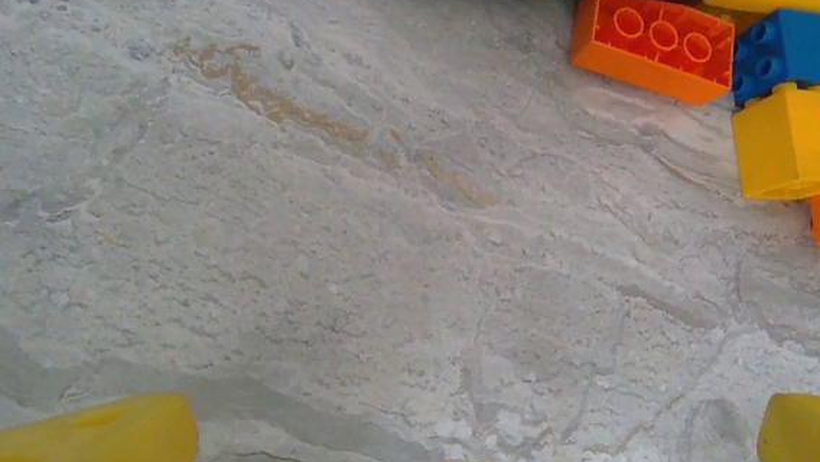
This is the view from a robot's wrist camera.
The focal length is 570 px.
For a robot that picked up the blue block @ (797, 46), which way would it carry it to reach the orange brick @ (672, 49), left or right in the frame?
Answer:
left
Along the gripper's pointing axis, does a displacement of 10 cm bring the fingertips beyond the plane level with the orange brick @ (672, 49)?
Answer:
No.
Quick check: is the yellow brick @ (794, 136) within 35 cm of the fingertips on the gripper, as the crow flies?
Answer:
Yes.
